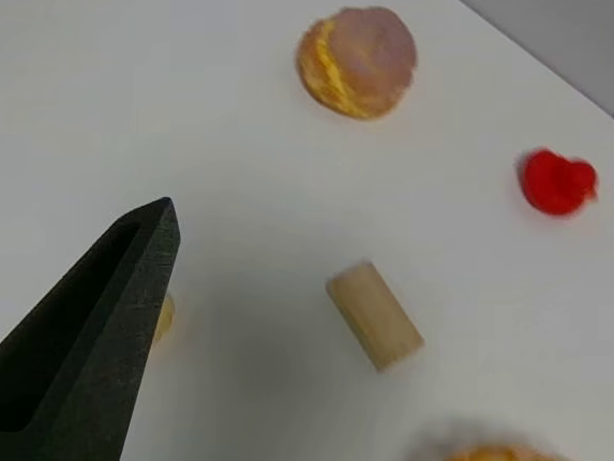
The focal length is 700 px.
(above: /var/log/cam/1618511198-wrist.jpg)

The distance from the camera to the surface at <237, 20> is 523 millimetres.
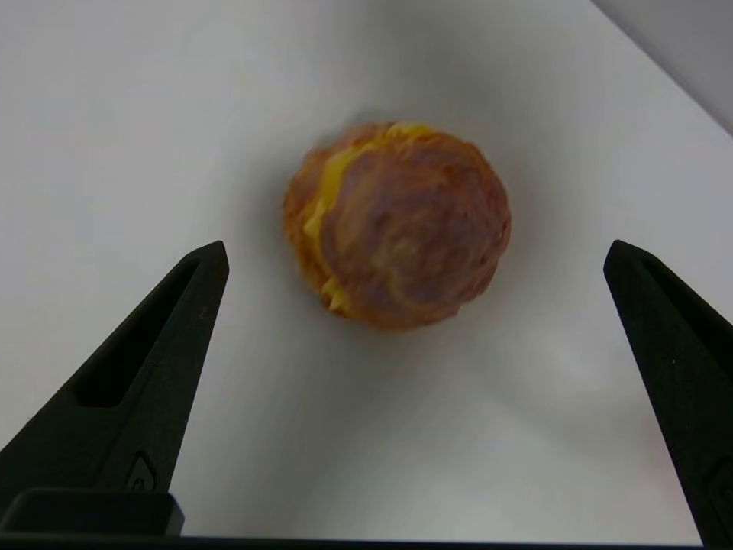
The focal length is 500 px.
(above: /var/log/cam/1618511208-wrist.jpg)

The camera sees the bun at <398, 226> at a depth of 145 millimetres.
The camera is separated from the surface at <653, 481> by 207 millimetres.
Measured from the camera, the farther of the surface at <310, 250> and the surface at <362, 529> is the surface at <362, 529>.
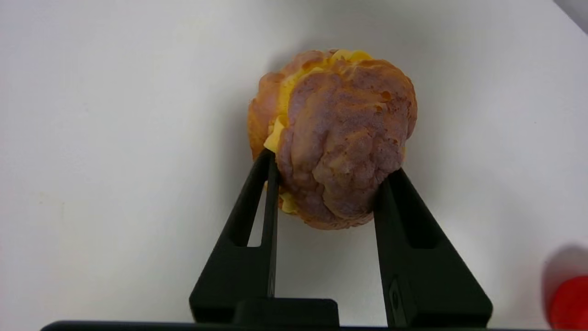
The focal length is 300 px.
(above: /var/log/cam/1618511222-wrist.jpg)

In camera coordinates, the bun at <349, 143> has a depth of 96 millimetres.
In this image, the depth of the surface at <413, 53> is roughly 165 millimetres.
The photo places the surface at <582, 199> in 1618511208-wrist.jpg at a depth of 215 millimetres.
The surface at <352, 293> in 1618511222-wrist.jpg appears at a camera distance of 164 millimetres.
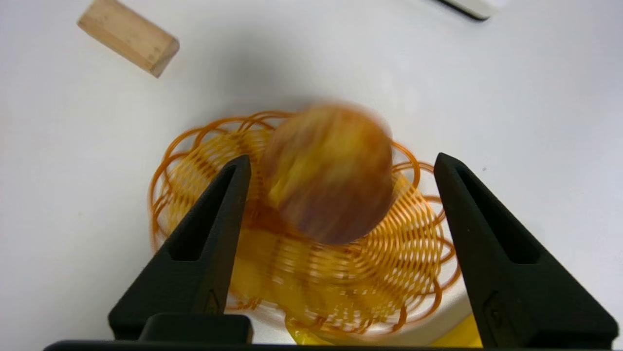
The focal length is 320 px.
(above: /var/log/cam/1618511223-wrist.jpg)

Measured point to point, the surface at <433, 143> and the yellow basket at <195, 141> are 186 millimetres apart.
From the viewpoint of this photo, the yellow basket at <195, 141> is 237 millimetres away.
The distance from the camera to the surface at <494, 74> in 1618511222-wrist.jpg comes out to 164 millimetres.
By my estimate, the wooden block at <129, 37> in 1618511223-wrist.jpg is 227 millimetres from the camera.
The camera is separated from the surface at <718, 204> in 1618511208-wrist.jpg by 215 millimetres.
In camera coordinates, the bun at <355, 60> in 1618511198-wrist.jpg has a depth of 457 millimetres.
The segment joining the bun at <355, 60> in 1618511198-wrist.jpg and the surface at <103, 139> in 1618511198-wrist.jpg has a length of 169 millimetres.
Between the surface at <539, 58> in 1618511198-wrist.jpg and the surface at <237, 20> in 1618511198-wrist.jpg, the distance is 237 millimetres.
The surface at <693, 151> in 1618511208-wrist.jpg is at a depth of 217 millimetres.
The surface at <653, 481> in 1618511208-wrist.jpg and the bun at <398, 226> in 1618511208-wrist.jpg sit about 164 millimetres from each other.
